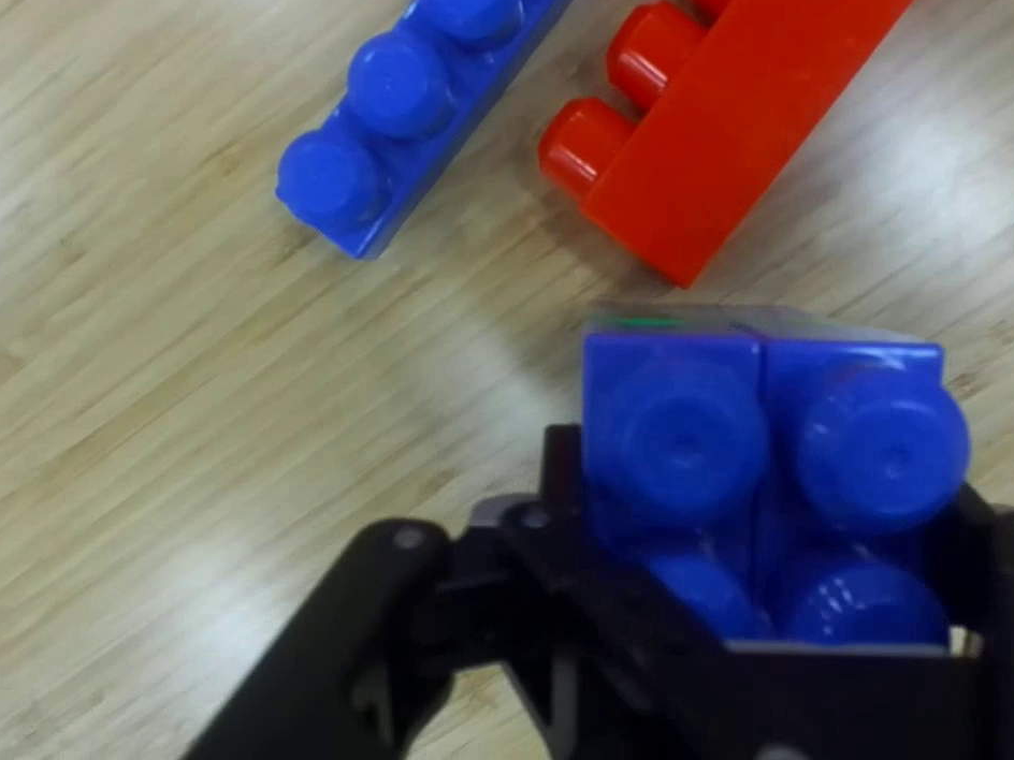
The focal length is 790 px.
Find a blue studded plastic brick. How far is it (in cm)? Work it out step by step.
Pixel: (433, 71)
Edge pixels: (363, 46), (472, 129)
Size in pixels = √((472 - 363)² + (129 - 46)²) = 137 px
Real size ≈ 3.7 cm
Depth = focal length · real size / size in pixels = 790 · 3.7 / 137 = 21.3 cm
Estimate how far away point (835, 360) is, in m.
0.136
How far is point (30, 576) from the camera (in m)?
0.268
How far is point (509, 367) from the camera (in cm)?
25.6
